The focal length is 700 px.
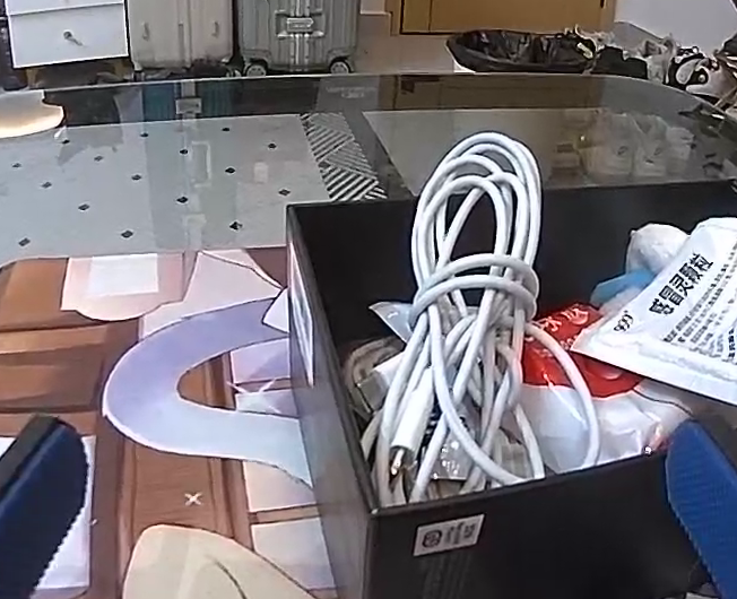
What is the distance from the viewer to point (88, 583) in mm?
177

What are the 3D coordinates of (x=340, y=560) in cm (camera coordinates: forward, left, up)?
(16.5, 0.7, -6.5)

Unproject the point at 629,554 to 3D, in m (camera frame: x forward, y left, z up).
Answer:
(0.152, -0.062, -0.063)

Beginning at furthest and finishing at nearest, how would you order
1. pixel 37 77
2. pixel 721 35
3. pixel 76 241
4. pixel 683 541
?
pixel 721 35 > pixel 37 77 > pixel 76 241 > pixel 683 541

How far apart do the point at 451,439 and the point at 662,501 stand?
0.166 feet

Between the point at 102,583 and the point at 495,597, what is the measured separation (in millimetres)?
109

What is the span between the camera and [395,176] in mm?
419

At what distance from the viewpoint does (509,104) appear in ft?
1.776

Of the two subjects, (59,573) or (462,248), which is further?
(462,248)

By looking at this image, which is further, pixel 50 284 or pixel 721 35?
pixel 721 35

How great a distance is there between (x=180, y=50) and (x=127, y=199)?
5.224 feet

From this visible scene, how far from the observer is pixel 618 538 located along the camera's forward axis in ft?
0.479

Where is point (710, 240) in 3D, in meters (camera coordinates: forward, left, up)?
(0.209, -0.112, 0.017)

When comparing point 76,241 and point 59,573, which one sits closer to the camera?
point 59,573

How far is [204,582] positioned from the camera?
0.597 feet

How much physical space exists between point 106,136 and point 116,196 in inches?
3.92

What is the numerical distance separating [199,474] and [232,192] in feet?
0.695

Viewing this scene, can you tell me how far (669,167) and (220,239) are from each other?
310 millimetres

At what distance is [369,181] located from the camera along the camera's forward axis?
1.340ft

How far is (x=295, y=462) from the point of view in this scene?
223 mm

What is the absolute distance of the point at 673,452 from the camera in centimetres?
11.2

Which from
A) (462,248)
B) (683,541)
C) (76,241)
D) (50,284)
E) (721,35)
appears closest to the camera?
(683,541)

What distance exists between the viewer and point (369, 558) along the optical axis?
0.419ft
